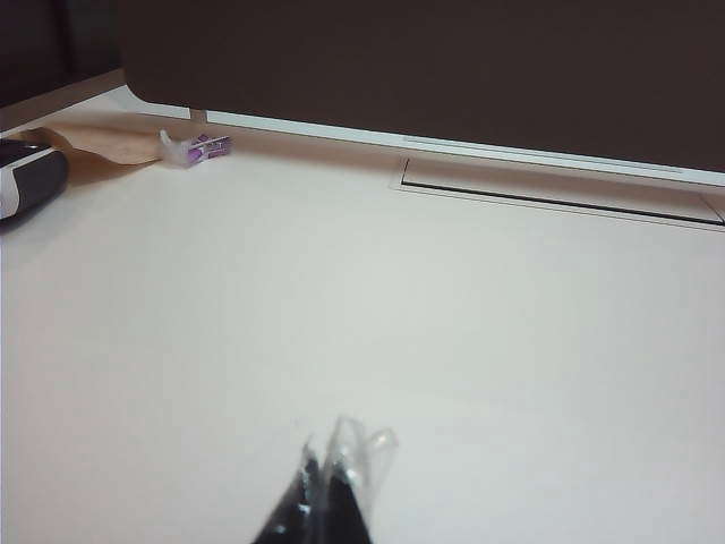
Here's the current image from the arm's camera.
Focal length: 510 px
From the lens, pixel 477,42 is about 63.9 centimeters away.
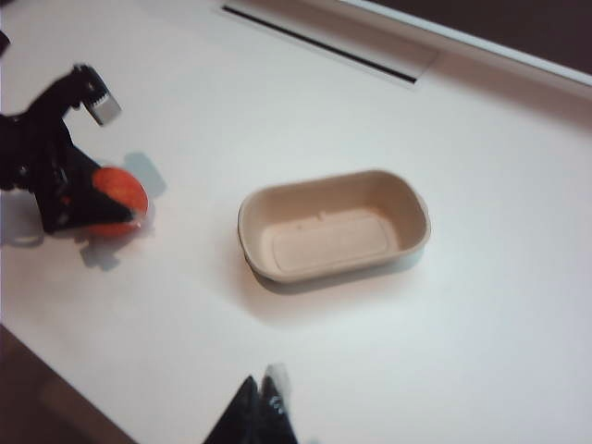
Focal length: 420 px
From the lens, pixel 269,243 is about 45.8 centimeters away.
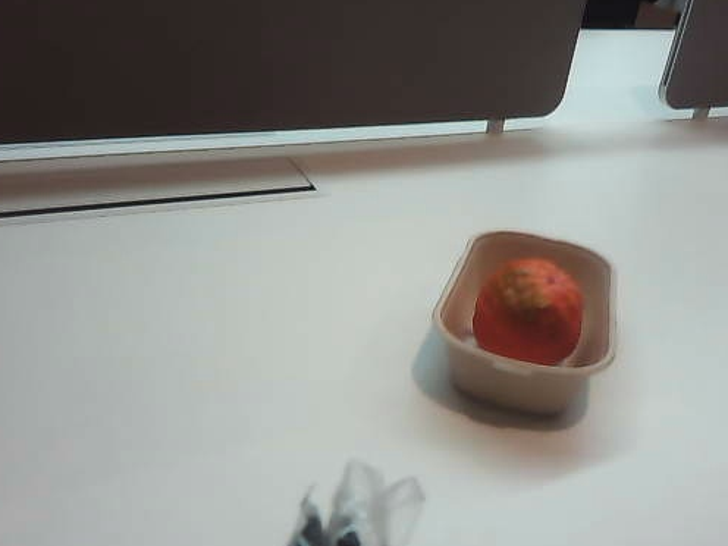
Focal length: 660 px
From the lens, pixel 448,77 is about 85.5 centimeters away.
